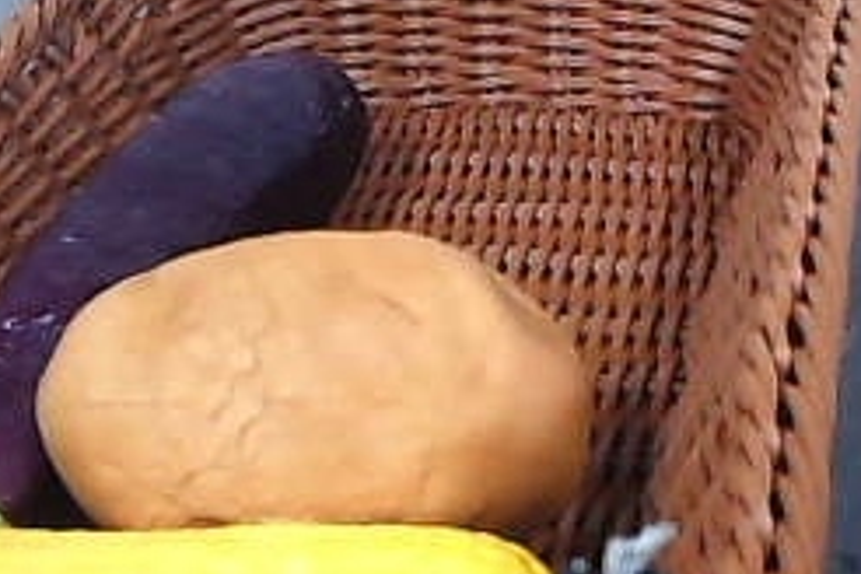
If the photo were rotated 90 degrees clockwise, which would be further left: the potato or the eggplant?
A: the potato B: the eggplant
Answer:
A
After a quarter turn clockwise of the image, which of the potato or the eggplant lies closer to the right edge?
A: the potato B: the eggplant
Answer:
B
